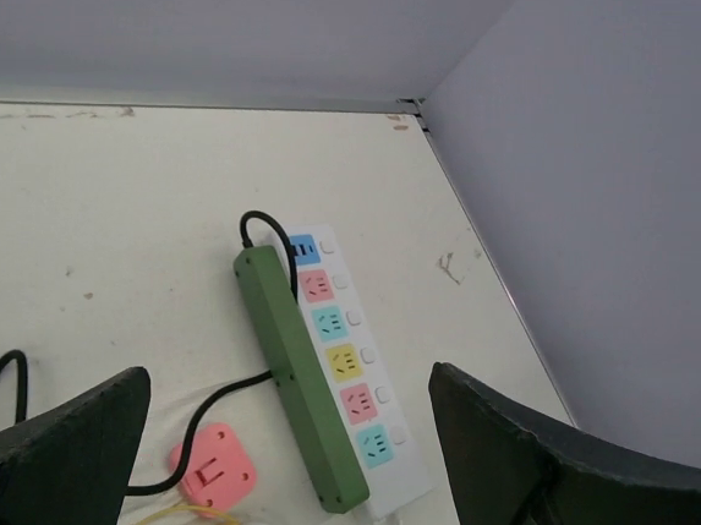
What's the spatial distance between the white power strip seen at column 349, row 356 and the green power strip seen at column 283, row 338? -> They're about 8.6 cm apart.
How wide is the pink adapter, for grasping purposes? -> 5.7 cm, roughly.
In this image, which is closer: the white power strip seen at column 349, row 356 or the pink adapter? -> Should be the pink adapter.
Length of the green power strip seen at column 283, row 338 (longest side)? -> Around 24.2 cm long.
